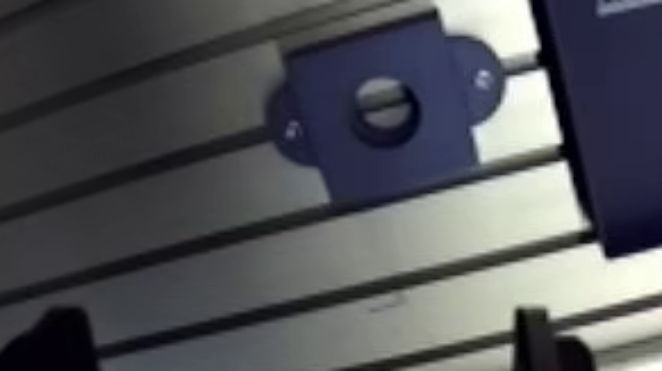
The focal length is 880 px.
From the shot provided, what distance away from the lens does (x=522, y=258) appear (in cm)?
45.6

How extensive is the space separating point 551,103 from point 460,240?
0.287 feet

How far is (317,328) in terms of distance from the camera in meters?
0.487

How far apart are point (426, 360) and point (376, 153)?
0.462 ft

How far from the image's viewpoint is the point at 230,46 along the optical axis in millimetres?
436

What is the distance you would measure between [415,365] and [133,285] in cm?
16.8

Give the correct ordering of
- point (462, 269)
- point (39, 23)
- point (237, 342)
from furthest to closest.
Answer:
point (237, 342)
point (462, 269)
point (39, 23)

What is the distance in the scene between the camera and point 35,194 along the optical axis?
0.482 m

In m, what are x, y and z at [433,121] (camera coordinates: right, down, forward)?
(0.048, -0.030, 0.408)

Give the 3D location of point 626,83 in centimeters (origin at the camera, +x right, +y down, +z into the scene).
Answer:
(14.3, -5.1, 40.8)

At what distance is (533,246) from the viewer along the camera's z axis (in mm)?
460

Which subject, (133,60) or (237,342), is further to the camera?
(237,342)

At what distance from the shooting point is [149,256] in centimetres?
48.7

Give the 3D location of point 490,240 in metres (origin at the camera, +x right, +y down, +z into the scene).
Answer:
(0.084, 0.029, 0.454)

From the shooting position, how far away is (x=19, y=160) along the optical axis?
467 mm

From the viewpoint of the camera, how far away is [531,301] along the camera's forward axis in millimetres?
464

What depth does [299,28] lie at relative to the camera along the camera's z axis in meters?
0.428

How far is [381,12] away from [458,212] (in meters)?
0.112

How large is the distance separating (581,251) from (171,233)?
0.221 m

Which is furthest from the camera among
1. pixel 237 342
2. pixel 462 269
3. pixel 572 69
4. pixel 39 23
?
pixel 237 342

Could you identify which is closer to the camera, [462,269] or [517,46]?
[517,46]

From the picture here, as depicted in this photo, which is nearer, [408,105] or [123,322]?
[408,105]

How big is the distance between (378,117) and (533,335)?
29.3cm
